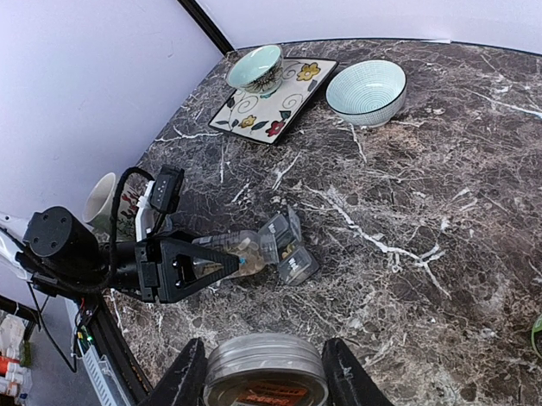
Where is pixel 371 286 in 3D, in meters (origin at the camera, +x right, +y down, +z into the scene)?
(0.103, 0.085, 0.282)

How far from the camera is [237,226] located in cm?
42.2

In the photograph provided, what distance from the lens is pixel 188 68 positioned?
0.790 metres

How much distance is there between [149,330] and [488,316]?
444 millimetres

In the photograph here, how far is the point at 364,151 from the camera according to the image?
1.223 feet

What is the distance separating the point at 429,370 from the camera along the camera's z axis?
210 millimetres

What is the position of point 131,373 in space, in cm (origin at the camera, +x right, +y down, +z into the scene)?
(-21.8, 26.9, 37.5)

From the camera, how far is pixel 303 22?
0.589 metres

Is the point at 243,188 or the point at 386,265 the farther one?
the point at 243,188

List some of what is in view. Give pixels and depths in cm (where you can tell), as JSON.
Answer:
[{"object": "bottle", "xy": [238, 252], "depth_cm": 30.9}, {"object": "organizer", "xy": [290, 252], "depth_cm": 32.7}, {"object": "round clear container", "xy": [266, 362]}]

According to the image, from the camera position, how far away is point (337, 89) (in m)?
0.383

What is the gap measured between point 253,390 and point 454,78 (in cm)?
45.2

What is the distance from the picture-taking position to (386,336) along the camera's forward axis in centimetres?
24.8

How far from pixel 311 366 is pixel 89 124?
783mm

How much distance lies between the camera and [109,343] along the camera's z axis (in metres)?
0.438

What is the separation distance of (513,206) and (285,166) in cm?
30.9

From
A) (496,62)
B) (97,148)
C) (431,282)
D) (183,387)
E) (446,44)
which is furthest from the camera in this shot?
(97,148)

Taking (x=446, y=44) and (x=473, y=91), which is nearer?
(x=473, y=91)
